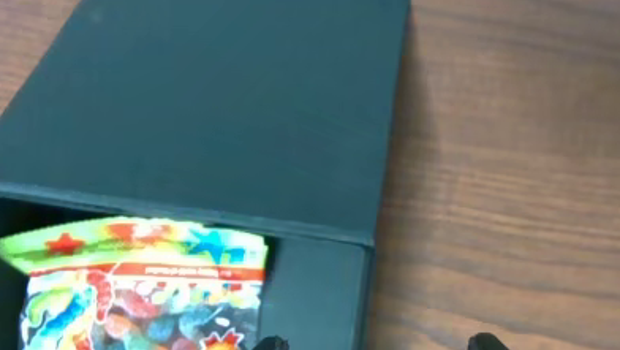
Give me the depth of the surface at (253, 78). Give it in cm. A rough figure will do.
Answer: around 29 centimeters
camera to the surface at (157, 266) distance pls
Give it in cm. A rough figure will do.
Answer: around 30 centimeters
Camera-to-surface at (242, 0) range, in cm? A rough figure will do.
Answer: around 33 centimeters
